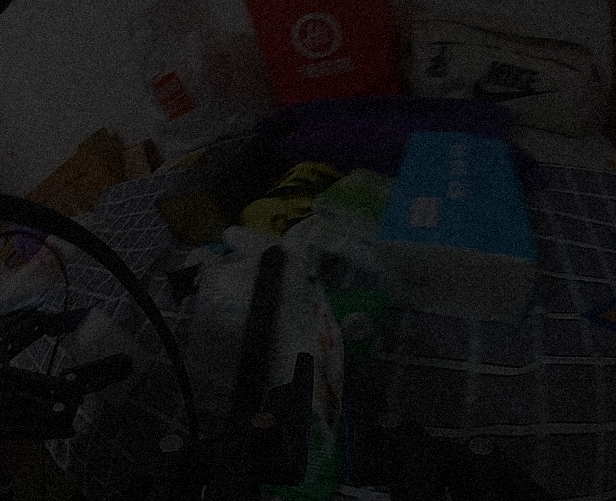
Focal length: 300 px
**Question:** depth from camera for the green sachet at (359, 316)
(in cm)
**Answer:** 15.0

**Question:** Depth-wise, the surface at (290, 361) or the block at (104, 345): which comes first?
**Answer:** surface at (290, 361)

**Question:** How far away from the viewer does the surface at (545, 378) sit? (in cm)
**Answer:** 10.6

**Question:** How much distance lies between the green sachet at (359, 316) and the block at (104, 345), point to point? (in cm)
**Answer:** 18.6

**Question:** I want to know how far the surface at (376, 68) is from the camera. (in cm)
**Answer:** 41.1

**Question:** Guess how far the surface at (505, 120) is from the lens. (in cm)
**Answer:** 29.7

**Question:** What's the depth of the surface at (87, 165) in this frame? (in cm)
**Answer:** 84.4

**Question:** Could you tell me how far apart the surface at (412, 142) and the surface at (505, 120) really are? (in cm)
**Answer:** 20.0

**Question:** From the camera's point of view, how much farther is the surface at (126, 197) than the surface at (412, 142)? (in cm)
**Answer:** 24.2

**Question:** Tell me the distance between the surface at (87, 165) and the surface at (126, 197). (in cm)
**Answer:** 65.3

